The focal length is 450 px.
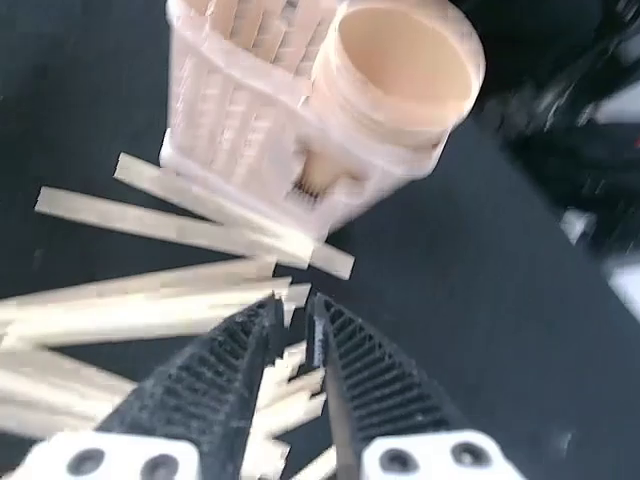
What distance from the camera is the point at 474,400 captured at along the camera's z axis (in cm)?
37.3

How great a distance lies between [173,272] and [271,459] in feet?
0.478

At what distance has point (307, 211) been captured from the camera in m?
0.311

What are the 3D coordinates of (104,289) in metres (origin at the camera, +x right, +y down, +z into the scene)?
(-0.140, 0.037, 0.304)

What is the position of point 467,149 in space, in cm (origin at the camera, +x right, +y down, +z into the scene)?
(14.9, -8.2, 44.1)

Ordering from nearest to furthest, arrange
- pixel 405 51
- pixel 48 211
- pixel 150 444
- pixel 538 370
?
pixel 150 444
pixel 405 51
pixel 48 211
pixel 538 370

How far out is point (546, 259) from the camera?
436 millimetres

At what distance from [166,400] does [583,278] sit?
0.460 m

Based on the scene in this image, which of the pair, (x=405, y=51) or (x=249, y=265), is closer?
(x=405, y=51)

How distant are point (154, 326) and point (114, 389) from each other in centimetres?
4.5

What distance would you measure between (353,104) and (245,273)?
177 millimetres

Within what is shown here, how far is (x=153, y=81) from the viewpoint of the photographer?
35.6 centimetres

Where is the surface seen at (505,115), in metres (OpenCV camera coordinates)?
(0.593, -0.368, 1.413)

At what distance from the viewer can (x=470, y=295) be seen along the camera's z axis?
39.8 centimetres

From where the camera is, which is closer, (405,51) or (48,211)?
(405,51)

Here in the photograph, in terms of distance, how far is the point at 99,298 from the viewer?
0.990 ft

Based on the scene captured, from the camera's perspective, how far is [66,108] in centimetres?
33.0

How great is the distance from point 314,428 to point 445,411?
0.263m

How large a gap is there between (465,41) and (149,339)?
26.1cm

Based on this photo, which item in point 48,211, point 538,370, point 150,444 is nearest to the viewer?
point 150,444

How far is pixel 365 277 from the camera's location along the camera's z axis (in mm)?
369

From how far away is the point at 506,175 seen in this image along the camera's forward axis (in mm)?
448

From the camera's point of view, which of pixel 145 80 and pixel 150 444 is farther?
pixel 145 80
